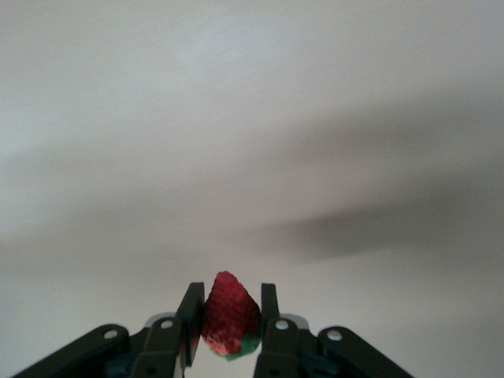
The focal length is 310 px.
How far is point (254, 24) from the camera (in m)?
0.220
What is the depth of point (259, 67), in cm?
22.9
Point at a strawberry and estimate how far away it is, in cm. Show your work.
Location: (231, 323)
Opposite edges: (229, 359), (233, 276)
Size in pixels = √((233 - 229)² + (359 - 276)²) = 83 px
True size ≈ 3.8 cm
Depth = focal length · true size / size in pixels = 310 · 3.8 / 83 = 14.2 cm
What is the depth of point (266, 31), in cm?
22.0
